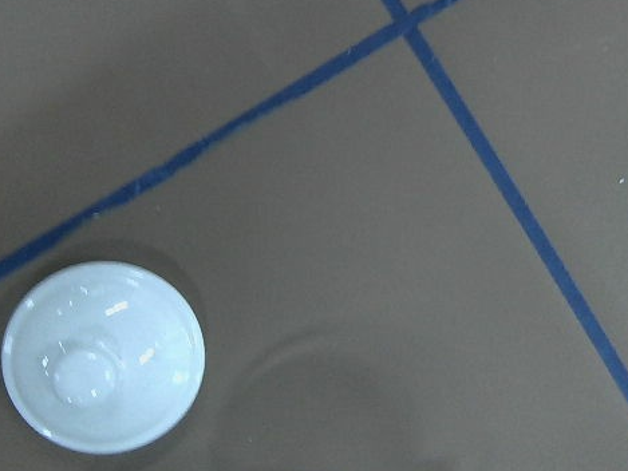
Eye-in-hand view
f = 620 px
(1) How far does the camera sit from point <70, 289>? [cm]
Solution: 33.1 cm
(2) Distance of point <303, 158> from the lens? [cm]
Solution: 35.1 cm
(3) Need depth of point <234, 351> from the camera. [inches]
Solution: 14.1 in
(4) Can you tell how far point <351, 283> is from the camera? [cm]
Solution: 35.9 cm
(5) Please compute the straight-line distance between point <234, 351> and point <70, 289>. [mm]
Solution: 95 mm
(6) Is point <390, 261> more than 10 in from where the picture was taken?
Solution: yes
